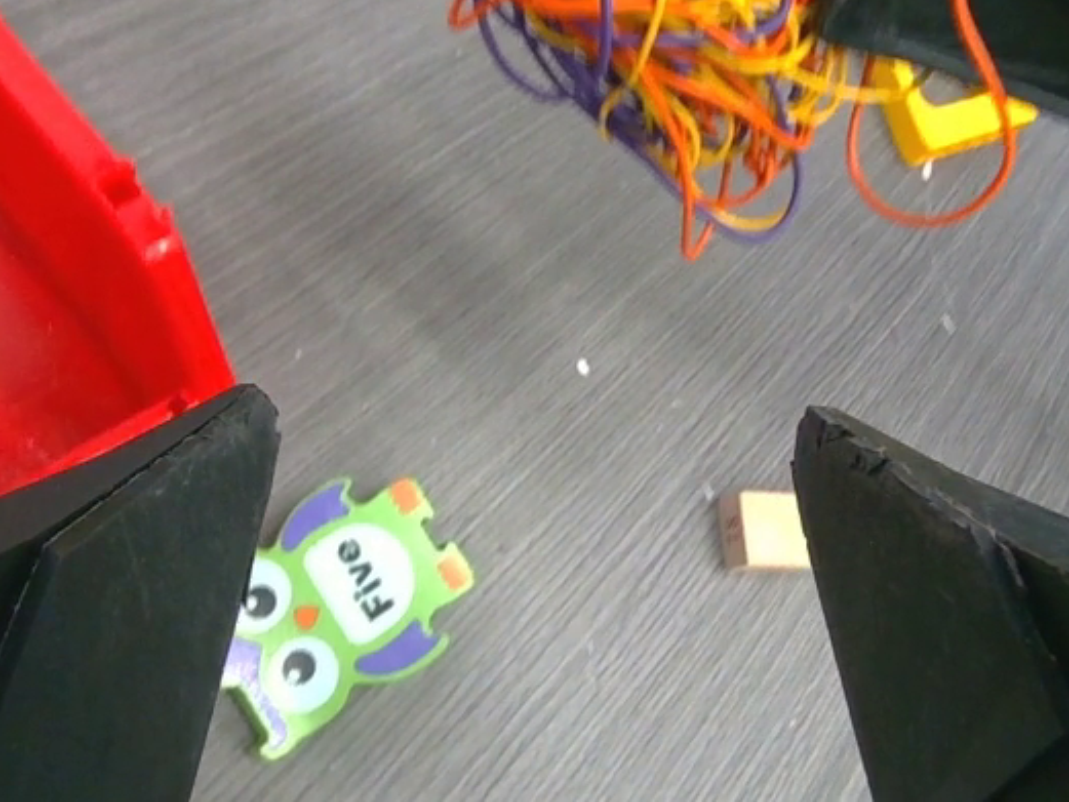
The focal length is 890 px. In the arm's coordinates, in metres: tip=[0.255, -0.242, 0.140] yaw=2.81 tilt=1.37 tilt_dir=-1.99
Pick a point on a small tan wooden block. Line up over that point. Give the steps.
Small tan wooden block: at (756, 513)
Spot straight below the gripper: (383, 553)
Offset right in the image ~ 0.126 m
Offset up in the image ~ 0.024 m
Image right, in the arm's axes = (cos(yaw), sin(yaw)) = (cos(2.81), sin(2.81)) = (-0.946, 0.326)
Image up, in the arm's axes = (-sin(yaw), cos(yaw)) = (-0.326, -0.946)
Move = offset right * image right + offset up * image up = 0.126 * (-0.946, 0.326) + 0.024 * (-0.326, -0.946) = (-0.127, 0.018) m
Target = tip + move = (0.255, -0.242) + (-0.127, 0.018) = (0.128, -0.224) m
Distance to move = sqrt((-0.127)**2 + 0.018**2) = 0.128 m
Lined up to begin with (within 0.02 m)? 0.128 >= 0.02, so no
